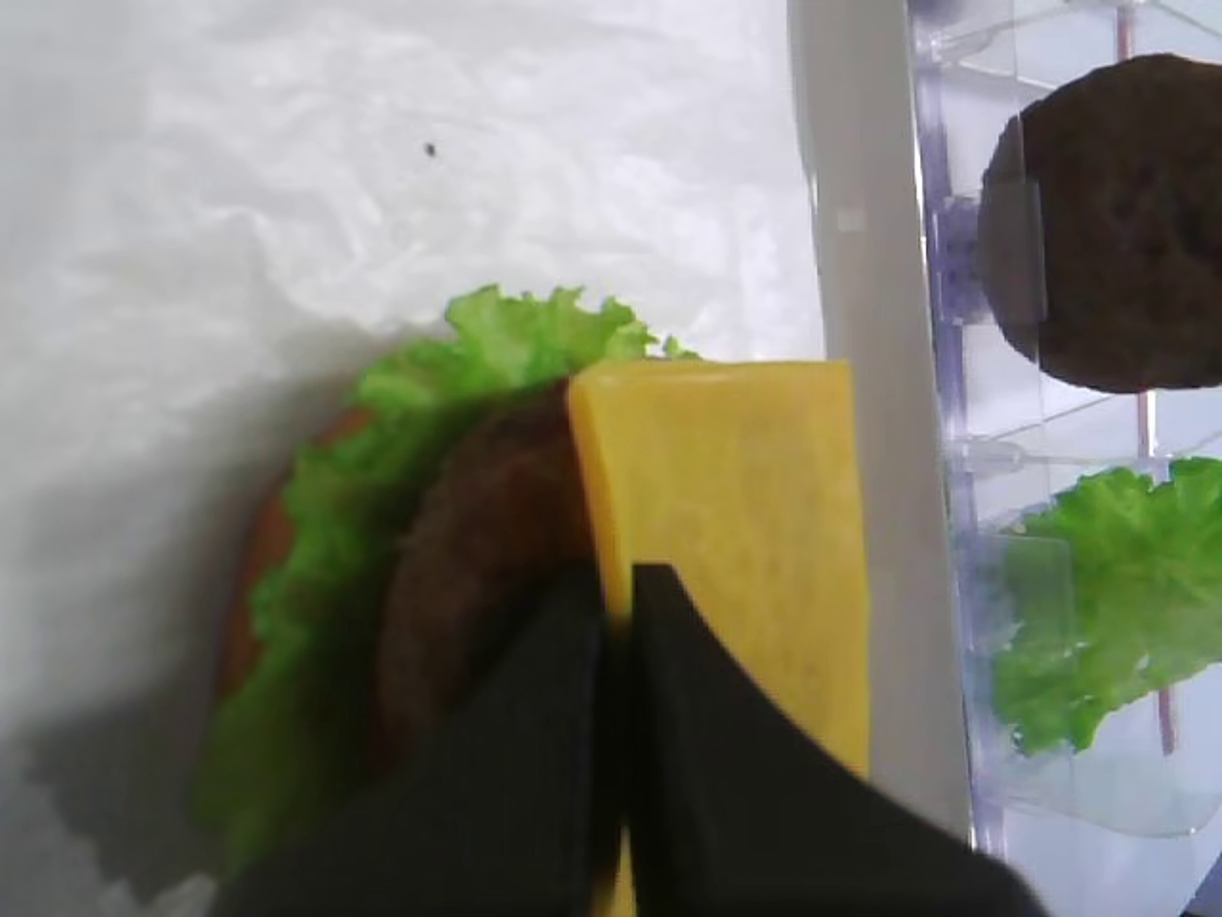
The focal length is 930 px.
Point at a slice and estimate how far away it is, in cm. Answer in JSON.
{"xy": [736, 497], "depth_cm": 14.6}
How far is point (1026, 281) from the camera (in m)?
0.259
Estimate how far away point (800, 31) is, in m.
0.230
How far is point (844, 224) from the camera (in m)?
0.232
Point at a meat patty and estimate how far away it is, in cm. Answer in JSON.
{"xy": [468, 575], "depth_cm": 11.6}
